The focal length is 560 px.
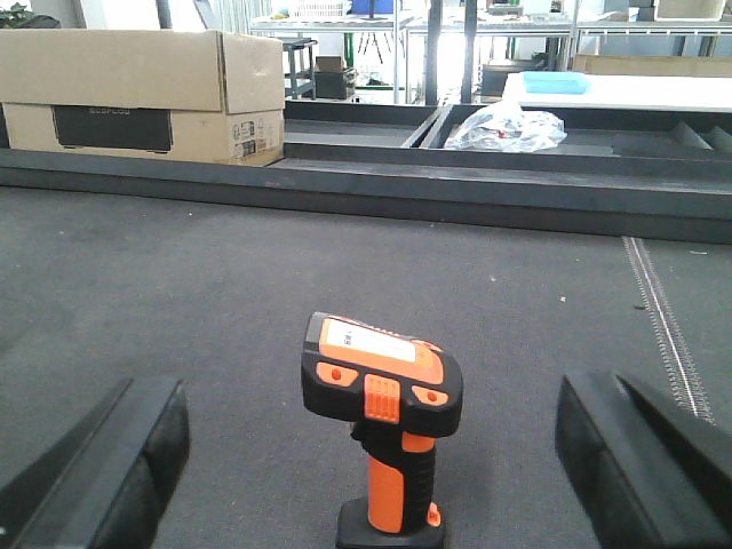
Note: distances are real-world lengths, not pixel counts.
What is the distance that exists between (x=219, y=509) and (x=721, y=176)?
1.040 metres

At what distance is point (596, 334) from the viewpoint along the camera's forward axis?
0.654m

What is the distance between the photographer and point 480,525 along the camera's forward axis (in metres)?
0.436

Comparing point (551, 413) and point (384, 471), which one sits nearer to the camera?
point (384, 471)

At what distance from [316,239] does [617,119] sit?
134.1 cm

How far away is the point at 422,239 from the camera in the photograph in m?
0.895

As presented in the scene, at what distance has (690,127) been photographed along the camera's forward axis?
1752 mm

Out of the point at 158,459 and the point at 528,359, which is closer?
the point at 158,459

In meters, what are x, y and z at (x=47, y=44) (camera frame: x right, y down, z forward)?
(-0.570, -0.381, 1.035)

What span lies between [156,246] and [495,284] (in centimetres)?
53.1

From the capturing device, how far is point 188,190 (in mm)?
1066

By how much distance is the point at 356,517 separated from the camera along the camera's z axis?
416 millimetres

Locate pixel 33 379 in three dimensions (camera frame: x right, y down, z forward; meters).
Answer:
(-0.354, 0.135, 0.616)

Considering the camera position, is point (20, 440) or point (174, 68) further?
point (174, 68)

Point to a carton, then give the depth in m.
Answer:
(137, 81), 1.019 m

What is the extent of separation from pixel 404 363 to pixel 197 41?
2.664ft

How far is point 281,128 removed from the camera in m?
1.246

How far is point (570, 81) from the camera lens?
2.161 metres
